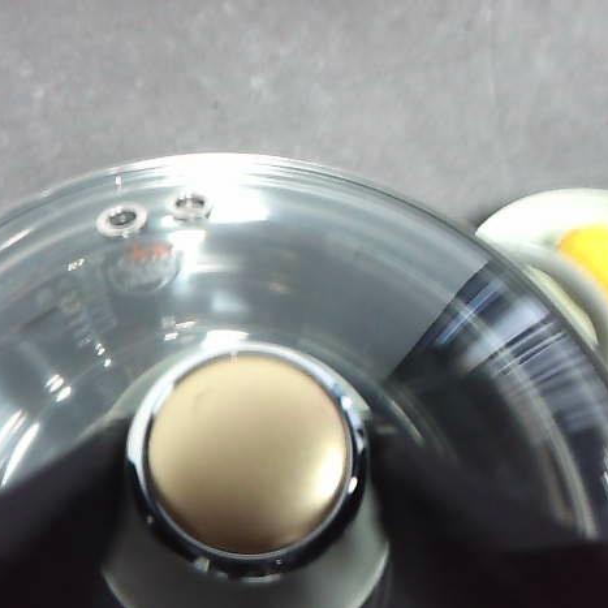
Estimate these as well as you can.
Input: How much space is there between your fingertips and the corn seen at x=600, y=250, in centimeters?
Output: 29.3
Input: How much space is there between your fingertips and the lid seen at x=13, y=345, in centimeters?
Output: 11.1
